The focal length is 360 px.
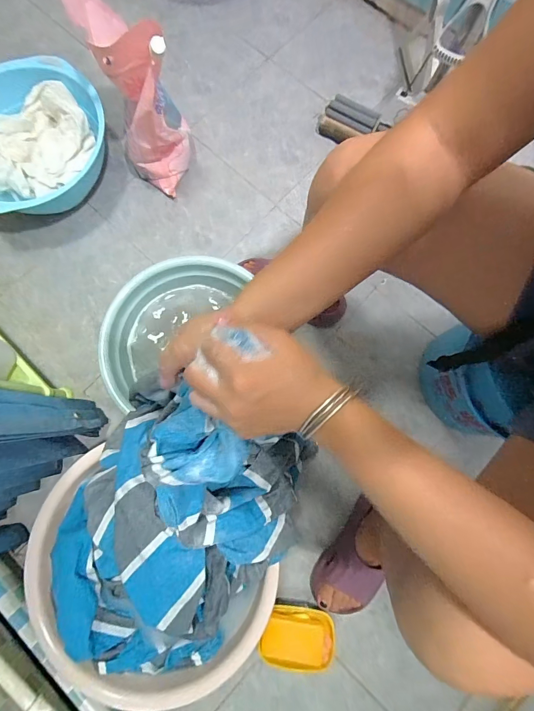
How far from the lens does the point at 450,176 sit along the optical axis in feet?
0.885

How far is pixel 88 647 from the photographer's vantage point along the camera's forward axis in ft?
1.702

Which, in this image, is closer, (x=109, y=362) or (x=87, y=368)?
(x=109, y=362)

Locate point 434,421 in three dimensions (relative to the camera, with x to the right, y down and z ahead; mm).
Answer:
(331, 130, 737)

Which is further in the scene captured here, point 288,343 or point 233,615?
point 233,615

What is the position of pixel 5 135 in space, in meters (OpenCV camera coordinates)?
(-0.581, -0.488, 0.747)

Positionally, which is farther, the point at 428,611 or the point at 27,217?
the point at 27,217

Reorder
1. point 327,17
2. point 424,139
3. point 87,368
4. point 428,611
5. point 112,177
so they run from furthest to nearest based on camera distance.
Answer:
point 327,17
point 112,177
point 87,368
point 428,611
point 424,139

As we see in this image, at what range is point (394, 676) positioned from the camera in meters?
0.654

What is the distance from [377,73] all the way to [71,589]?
1274 mm

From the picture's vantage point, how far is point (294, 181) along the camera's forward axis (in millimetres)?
836

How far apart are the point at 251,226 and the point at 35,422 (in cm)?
59.1

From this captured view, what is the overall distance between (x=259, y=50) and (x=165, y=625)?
1258 mm

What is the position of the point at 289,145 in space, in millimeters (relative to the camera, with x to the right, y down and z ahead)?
(53, -511, 859)

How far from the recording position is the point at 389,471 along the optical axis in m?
0.251

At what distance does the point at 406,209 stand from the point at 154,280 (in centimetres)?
51.8

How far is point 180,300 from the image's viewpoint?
28.45 inches

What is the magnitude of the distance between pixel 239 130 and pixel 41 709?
1.153 meters

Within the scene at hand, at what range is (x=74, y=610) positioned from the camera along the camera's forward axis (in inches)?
20.75

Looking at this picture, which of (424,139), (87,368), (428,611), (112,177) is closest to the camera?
(424,139)

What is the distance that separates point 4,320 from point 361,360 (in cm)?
77.4

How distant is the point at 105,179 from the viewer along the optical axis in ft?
2.760

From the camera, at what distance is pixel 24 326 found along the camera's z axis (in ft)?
2.462
